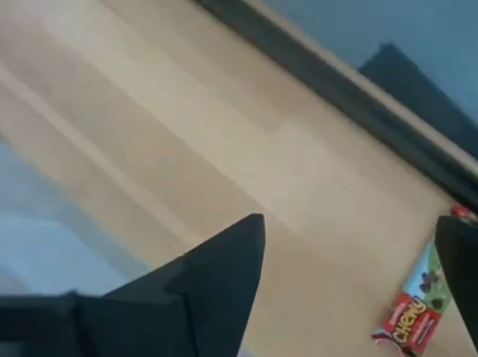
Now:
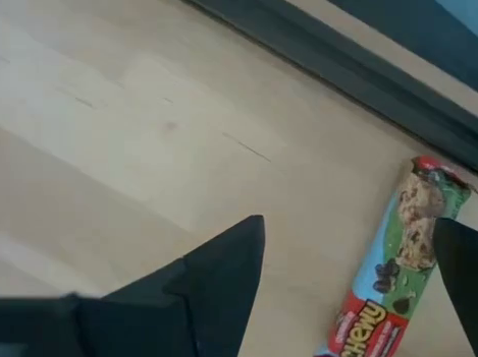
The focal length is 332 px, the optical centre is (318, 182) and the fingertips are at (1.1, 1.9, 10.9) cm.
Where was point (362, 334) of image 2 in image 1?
[408, 320]
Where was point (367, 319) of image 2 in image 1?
[413, 310]
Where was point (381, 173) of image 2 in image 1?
[428, 215]
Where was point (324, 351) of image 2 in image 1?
[380, 330]
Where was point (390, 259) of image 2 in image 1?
[431, 270]
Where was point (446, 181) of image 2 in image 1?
[471, 224]
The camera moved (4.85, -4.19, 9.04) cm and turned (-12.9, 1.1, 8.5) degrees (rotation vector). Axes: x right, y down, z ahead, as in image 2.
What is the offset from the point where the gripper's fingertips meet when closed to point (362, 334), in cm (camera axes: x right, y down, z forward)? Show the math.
Match in image 1: (408, 320)
Lens distortion: small
Corrected for the turn = (408, 320) rotated by (12.9, -1.1, -8.5) degrees = (409, 225)
Disparity in y = 225 - 334 = -109 px
Pixels from centre = 225 - 182 = 43 px
Depth = (focal length · move down - pixels from centre · move ahead) / disparity = (332 · (-4.19) - 43 · 9.04) / (-109) = (-1391.08 - 388.72) / (-109) = -1779.8 / (-109) = 16.3 cm
Right of the camera = (x - centre x) · depth / focal length = (362 - 318) · 16.3 / 332 = 2.2 cm
Down from the camera = (y - centre y) · depth / focal length = (334 - 182) · 16.3 / 332 = 7.5 cm
Offset = (right, down, depth) - fingertips = (2.2, 7.5, 16.3) - (1.1, 1.9, 10.9) = (1.1, 5.6, 5.4) cm
Is that point where the fingertips would close? no
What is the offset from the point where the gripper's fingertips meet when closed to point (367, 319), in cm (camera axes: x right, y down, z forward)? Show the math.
Match in image 1: (413, 310)
Lens distortion: small
Corrected for the turn = (413, 310) rotated by (12.9, -1.1, -8.5) degrees = (413, 216)
Disparity in y = 216 - 319 = -103 px
Pixels from centre = 216 - 182 = 34 px
Depth = (focal length · move down - pixels from centre · move ahead) / disparity = (332 · (-4.19) - 34 · 9.04) / (-103) = (-1391.08 - 307.36) / (-103) = -1698.44 / (-103) = 16.5 cm
Right of the camera = (x - centre x) · depth / focal length = (367 - 318) · 16.5 / 332 = 2.4 cm
Down from the camera = (y - centre y) · depth / focal length = (319 - 182) · 16.5 / 332 = 6.8 cm
Offset = (right, down, depth) - fingertips = (2.4, 6.8, 16.5) - (1.1, 1.9, 10.9) = (1.3, 4.9, 5.6) cm
Is that point where the fingertips would close? no
